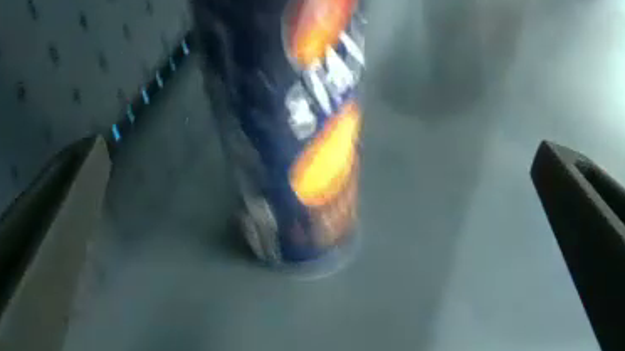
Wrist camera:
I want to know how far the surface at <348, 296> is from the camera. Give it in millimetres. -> Approx. 298 mm.
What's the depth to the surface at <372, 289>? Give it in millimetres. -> Approx. 301 mm.
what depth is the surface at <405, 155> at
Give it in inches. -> Approx. 14.2 in.
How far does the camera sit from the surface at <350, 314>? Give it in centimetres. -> Approx. 29.2 cm.
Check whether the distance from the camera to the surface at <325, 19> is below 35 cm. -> Yes.
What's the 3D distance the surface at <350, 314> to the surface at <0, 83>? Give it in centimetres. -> Approx. 19.6 cm.
